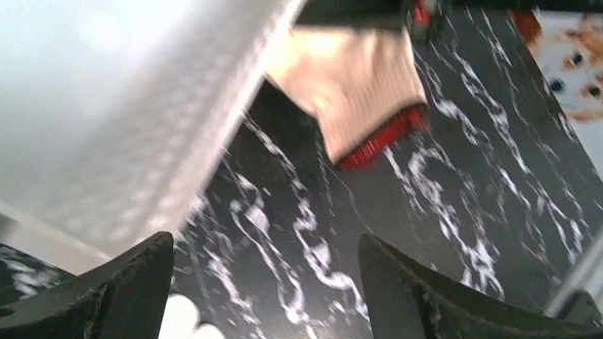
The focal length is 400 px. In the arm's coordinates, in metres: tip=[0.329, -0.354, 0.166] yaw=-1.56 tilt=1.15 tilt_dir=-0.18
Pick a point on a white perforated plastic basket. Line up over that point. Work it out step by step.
White perforated plastic basket: at (105, 62)
Spot straight below the gripper: (182, 264)
Error right in the picture ≈ -0.065 m
Error up in the picture ≈ 0.137 m
Picture right, in the arm's axes = (cos(yaw), sin(yaw)) = (cos(-1.56), sin(-1.56)) = (0.011, -1.000)
Picture up, in the arm's axes = (-sin(yaw), cos(yaw)) = (1.000, 0.011)
Move = error right · picture right + error up · picture up = -0.065 · (0.011, -1.000) + 0.137 · (1.000, 0.011) = (0.136, 0.067) m
New position = tip + move = (0.329, -0.354) + (0.136, 0.067) = (0.465, -0.287) m
Distance to move = √(0.136² + 0.067²) = 0.152 m
Lined up before the move (within 0.02 m)? 0.152 ≥ 0.02, so no
